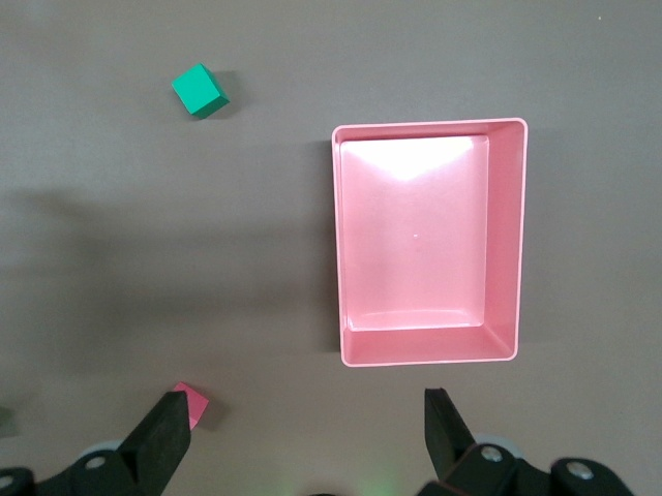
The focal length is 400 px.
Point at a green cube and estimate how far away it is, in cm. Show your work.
Location: (199, 90)
Edge pixels: (182, 103), (216, 81)
Size in pixels = √((216 - 182)² + (103 - 81)²) = 40 px
Actual size ≈ 5.4 cm
Depth = focal length · actual size / size in pixels = 400 · 5.4 / 40 = 54.0 cm
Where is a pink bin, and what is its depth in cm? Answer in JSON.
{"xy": [430, 191], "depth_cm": 60.1}
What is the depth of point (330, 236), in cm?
61.8
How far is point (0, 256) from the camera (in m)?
0.63
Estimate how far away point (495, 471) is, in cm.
9.7
